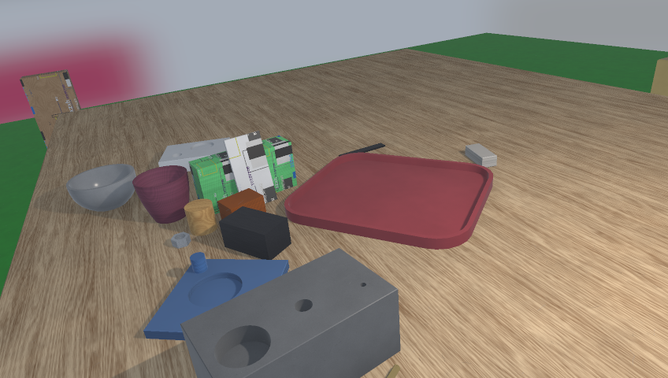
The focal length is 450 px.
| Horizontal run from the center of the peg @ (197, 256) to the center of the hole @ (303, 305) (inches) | 7.2 inches |
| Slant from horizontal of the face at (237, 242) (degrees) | 90° |
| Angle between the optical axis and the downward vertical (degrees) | 64° |
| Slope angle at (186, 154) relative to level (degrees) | 1° |
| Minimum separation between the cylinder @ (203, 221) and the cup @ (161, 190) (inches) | 0.9 inches |
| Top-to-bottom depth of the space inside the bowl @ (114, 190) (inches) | 1.5 inches |
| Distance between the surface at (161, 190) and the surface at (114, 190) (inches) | 4.2 inches |
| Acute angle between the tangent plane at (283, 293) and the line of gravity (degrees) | 90° |
